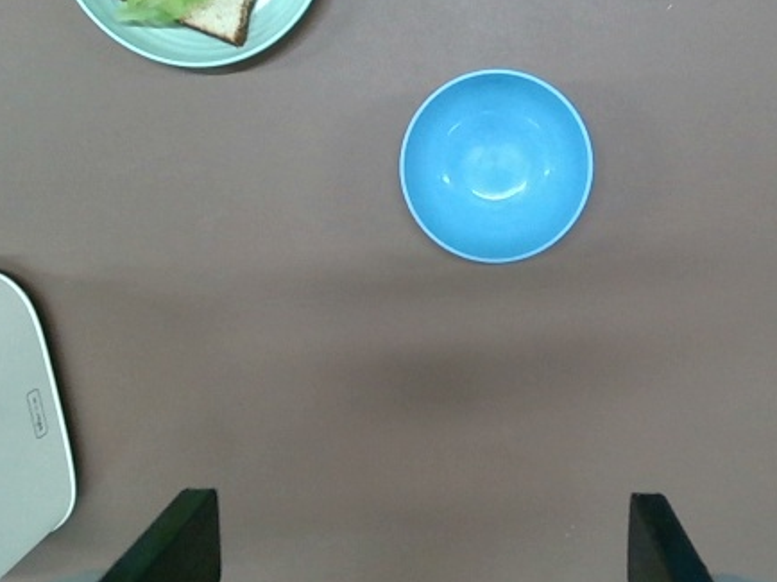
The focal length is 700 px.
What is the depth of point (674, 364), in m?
0.56
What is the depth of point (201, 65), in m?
0.50
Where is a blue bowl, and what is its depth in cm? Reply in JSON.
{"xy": [495, 165], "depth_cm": 52.5}
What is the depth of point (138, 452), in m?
0.58
